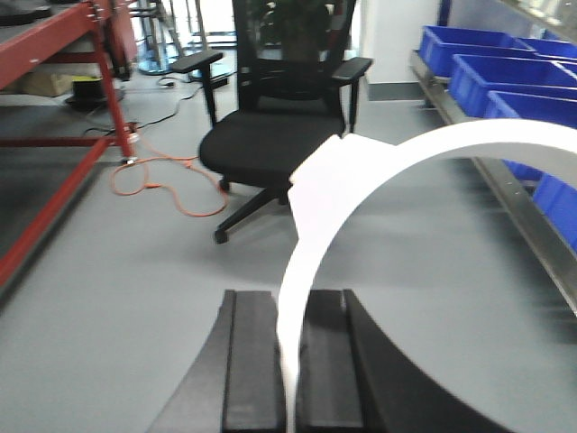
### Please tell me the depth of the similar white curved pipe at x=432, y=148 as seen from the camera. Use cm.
approx. 9.6 cm

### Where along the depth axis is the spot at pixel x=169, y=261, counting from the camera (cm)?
approx. 167.0 cm

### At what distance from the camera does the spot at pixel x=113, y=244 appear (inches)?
approx. 68.7 in

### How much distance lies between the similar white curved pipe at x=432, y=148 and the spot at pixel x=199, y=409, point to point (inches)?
approx. 2.7 in

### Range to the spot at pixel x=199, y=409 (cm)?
approx. 7.3 cm

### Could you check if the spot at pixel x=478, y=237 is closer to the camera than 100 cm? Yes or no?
no

